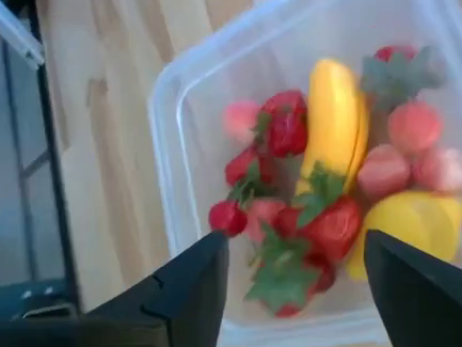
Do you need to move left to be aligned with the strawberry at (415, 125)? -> No
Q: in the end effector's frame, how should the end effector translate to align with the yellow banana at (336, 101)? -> Right 2.4 centimetres; up 3.2 centimetres
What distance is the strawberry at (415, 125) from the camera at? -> 17.8 centimetres
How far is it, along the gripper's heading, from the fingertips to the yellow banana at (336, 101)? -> 9.9 centimetres
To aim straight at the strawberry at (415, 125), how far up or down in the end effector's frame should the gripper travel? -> Up 2.2 centimetres
